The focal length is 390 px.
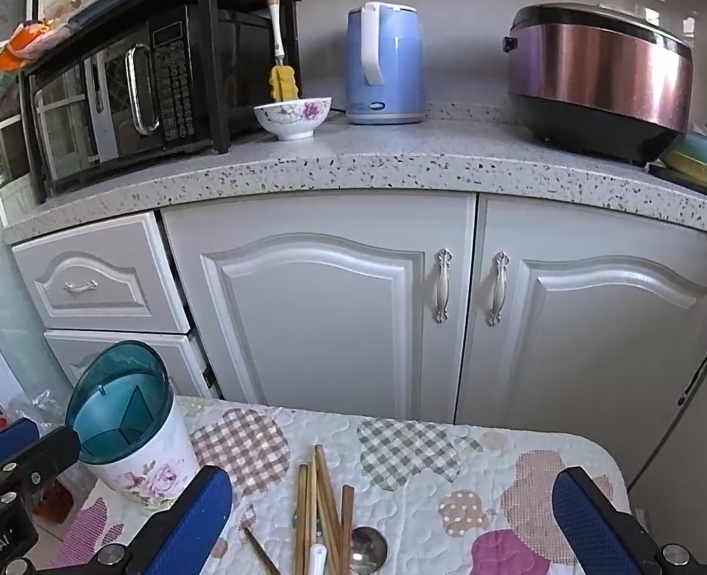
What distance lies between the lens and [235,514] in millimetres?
319

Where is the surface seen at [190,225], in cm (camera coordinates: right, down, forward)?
(-23.5, -9.6, 53.1)

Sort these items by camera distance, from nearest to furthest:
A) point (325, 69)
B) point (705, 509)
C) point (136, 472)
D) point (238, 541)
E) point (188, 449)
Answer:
point (136, 472), point (238, 541), point (188, 449), point (705, 509), point (325, 69)

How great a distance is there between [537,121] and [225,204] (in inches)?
17.93

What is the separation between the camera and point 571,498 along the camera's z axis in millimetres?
82

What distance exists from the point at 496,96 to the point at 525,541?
0.826 meters

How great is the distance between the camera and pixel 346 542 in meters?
0.285

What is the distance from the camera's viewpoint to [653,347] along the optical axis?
0.463 metres

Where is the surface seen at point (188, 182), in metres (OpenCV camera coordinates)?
(-0.218, -0.146, 0.476)

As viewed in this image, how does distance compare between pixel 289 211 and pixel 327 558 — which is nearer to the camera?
pixel 327 558

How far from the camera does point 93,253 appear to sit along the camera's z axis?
1.862 feet

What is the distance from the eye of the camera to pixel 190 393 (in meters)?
0.672

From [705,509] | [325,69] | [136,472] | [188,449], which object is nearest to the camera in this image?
[136,472]

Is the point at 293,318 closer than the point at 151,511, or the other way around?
the point at 151,511

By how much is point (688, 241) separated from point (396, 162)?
1.285ft

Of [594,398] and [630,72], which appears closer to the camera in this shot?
[630,72]

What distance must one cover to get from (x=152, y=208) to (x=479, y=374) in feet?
1.824

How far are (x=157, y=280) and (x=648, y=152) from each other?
75.0 centimetres

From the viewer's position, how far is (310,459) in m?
0.374

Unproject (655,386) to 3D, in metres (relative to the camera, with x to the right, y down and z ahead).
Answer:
(0.500, 0.141, 0.493)

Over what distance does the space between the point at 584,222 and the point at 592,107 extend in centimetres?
15.1

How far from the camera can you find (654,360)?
471mm

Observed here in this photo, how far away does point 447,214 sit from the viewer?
1.485 ft
